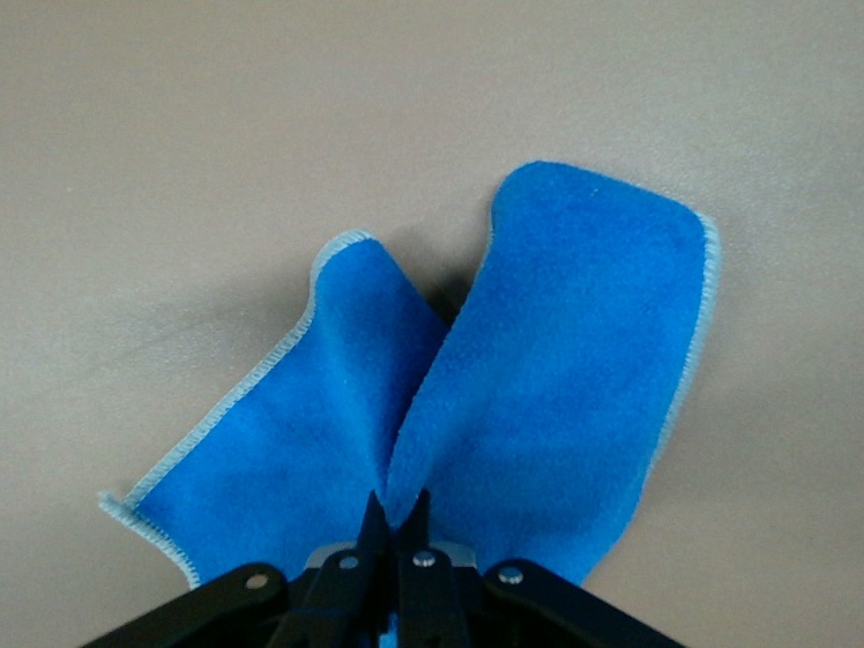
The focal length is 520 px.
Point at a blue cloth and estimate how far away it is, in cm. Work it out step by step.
Location: (532, 412)
Edges: (313, 282), (611, 545)
Size in the image = √((611 − 313)² + (545 − 282)²) = 397 px
Actual size ≈ 13.5 cm
Distance from the camera = focal length × actual size ÷ size in the image = 520 × 13.5 ÷ 397 = 17.7 cm
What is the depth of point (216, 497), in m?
0.200
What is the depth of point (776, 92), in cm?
16.3
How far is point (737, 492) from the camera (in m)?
0.177
